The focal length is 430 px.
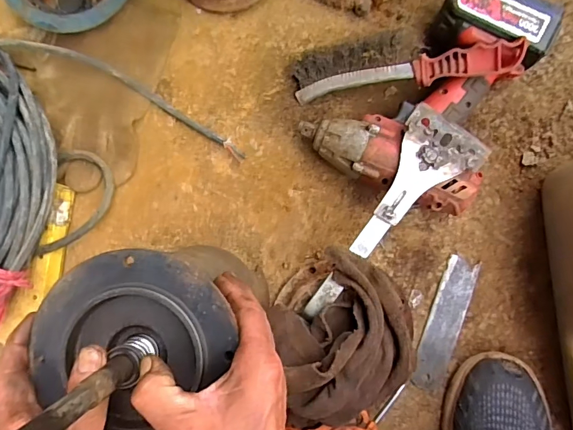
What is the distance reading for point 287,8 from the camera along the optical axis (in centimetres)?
49.4

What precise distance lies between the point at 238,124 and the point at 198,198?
0.097 meters

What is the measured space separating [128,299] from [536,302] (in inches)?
16.79

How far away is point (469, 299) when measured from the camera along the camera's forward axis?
18.68 inches

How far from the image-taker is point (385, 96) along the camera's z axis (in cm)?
48.6

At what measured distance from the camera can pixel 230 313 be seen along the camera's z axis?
29.2 cm

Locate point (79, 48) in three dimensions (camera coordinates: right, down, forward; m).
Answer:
(-0.239, -0.192, 0.494)

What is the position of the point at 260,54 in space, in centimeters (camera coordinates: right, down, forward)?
(-3.0, -18.4, 49.2)

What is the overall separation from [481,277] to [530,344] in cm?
9.3

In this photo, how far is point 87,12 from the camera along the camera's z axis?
0.465 meters

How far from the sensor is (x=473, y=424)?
421mm

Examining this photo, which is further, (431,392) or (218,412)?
(431,392)

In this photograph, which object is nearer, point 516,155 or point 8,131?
point 8,131

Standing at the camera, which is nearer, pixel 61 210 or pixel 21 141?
pixel 21 141

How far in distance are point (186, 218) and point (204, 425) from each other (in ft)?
0.937

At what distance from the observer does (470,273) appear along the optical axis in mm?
474

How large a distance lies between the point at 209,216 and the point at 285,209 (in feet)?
0.291

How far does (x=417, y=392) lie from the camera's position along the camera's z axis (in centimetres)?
47.6

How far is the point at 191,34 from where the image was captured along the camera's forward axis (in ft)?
1.631

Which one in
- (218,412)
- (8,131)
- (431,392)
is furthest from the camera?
(431,392)

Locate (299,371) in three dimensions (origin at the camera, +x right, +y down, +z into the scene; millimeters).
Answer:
(11, 138, 379)

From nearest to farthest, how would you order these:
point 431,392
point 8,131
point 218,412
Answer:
point 218,412
point 8,131
point 431,392

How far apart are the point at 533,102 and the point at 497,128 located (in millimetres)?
51
